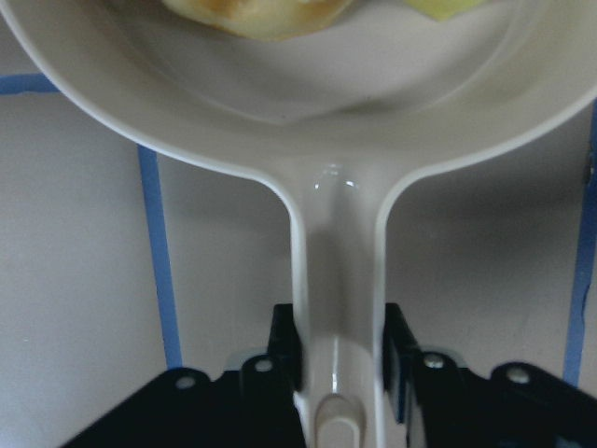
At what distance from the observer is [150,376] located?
0.271m

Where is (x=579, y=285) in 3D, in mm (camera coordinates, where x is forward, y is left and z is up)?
(248, -156, -36)

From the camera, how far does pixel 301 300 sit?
14.7 cm

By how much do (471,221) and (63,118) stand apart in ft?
0.752

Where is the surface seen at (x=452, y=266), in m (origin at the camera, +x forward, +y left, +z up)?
(0.248, -0.083, -0.025)

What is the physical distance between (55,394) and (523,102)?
0.305m

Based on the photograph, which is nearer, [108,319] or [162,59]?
[162,59]

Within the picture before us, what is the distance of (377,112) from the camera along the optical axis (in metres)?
0.189

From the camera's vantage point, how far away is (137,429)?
3.46 inches

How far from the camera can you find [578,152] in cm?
23.1

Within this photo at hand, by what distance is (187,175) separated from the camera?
24.0 centimetres

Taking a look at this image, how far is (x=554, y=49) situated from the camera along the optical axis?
160 millimetres

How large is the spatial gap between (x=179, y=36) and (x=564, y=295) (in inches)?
9.62

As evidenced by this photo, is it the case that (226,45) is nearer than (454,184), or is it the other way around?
(226,45)

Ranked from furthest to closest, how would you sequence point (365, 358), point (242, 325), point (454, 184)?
point (242, 325) > point (454, 184) > point (365, 358)

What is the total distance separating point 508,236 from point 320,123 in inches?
5.13

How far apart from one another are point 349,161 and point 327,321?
0.055 m

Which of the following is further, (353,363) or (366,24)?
(366,24)

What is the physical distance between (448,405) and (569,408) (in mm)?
25

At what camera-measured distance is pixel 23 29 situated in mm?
134

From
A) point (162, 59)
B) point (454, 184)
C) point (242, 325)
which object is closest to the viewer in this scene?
point (162, 59)

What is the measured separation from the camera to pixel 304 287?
14.7 cm

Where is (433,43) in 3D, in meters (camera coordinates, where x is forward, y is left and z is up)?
(0.187, -0.055, 0.077)
